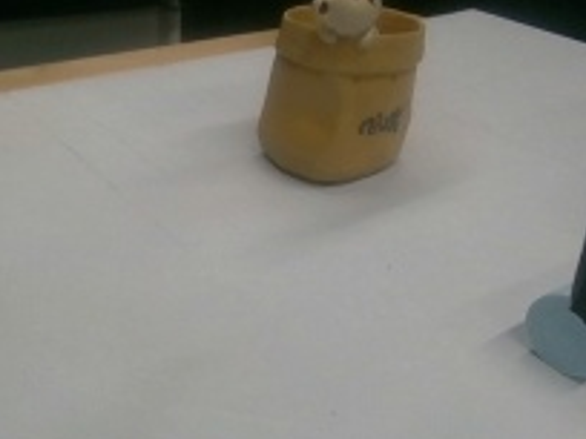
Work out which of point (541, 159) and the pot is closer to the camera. the pot
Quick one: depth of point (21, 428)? roughly 18.0 cm
